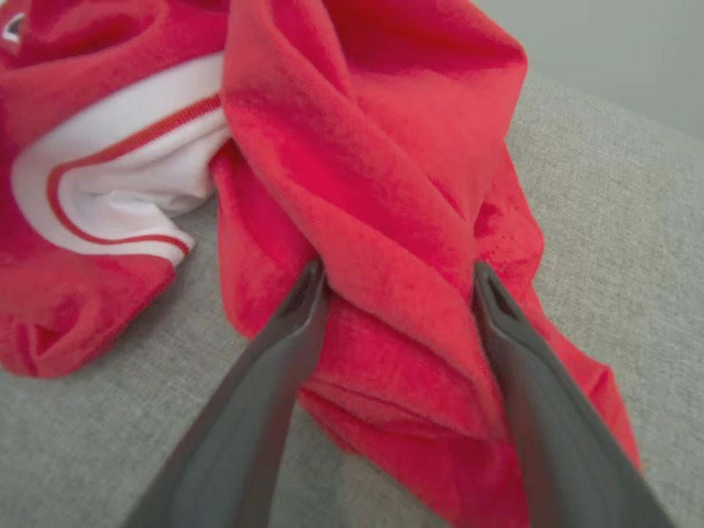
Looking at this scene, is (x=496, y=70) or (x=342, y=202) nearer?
(x=342, y=202)

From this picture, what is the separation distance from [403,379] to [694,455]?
0.246 ft

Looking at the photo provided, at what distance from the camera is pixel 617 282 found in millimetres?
102

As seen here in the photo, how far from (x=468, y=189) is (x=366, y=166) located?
3.3cm

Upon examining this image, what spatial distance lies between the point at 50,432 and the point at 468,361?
10.0cm

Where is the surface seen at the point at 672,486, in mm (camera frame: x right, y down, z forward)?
(76, 53, 77)

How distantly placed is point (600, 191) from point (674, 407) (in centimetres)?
7.3

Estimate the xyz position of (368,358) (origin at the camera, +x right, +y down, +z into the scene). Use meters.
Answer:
(0.004, 0.024, 0.091)

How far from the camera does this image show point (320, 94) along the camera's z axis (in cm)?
9.2

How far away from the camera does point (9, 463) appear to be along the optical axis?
0.087 m

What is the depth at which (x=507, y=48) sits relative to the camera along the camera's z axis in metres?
0.122

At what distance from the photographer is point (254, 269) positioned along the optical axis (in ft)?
0.341

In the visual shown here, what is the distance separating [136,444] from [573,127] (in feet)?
0.592

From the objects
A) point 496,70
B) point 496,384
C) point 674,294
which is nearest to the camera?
point 496,384

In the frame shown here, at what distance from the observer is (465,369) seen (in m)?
0.079

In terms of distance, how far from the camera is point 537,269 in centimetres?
10.6

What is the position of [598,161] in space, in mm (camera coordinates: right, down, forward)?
(95, -40, 128)

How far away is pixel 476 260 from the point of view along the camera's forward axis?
0.316 feet

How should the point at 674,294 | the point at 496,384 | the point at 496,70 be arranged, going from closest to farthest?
the point at 496,384 → the point at 674,294 → the point at 496,70

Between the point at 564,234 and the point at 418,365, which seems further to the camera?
the point at 564,234

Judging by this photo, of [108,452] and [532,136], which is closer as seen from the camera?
[108,452]

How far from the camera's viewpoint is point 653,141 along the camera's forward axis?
0.135m

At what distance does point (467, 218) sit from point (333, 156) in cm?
4.2
